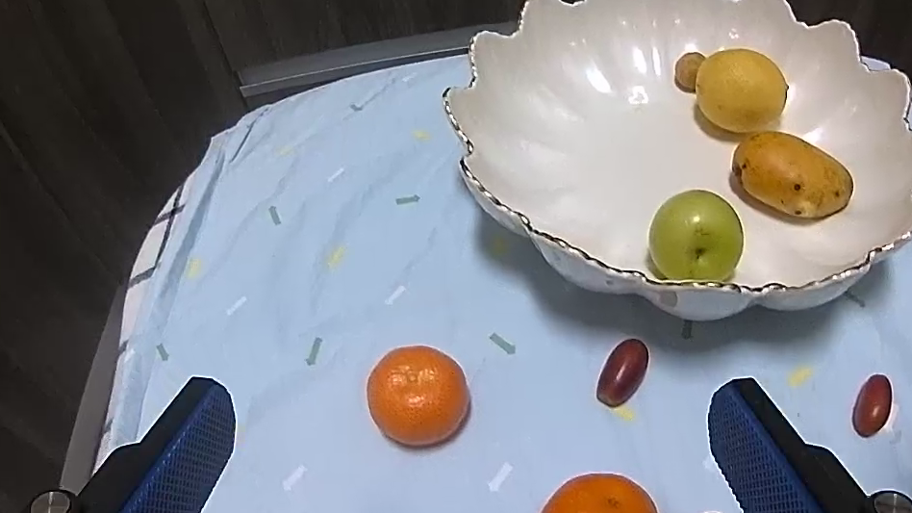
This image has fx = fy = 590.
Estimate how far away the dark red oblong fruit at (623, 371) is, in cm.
27.9
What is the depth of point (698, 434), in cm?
24.2
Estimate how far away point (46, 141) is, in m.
0.66
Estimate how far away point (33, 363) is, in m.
0.65
